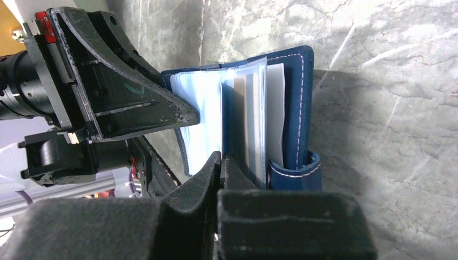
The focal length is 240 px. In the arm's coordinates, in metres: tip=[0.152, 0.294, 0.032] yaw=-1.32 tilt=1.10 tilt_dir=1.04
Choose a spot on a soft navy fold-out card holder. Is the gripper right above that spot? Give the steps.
Soft navy fold-out card holder: at (298, 176)
Spot straight below the gripper: (254, 151)
Offset right in the picture ≈ 0.056 m
Offset up in the picture ≈ 0.005 m, ignoring height (the point only appears below the landing spot because of the viewpoint)
Picture right, in the arm's axes = (cos(yaw), sin(yaw)) = (cos(-1.32), sin(-1.32)) = (0.248, -0.969)
Picture up, in the arm's axes = (-sin(yaw), cos(yaw)) = (0.969, 0.248)
Move = offset right * picture right + offset up * picture up = 0.056 * (0.248, -0.969) + 0.005 * (0.969, 0.248) = (0.019, -0.053) m
Goal = tip + move = (0.152, 0.294) + (0.019, -0.053) = (0.171, 0.241) m
Length of the move = sqrt(0.019^2 + (-0.053)^2) = 0.056 m
Lined up (within 0.02 m)? 0.056 >= 0.02, so no
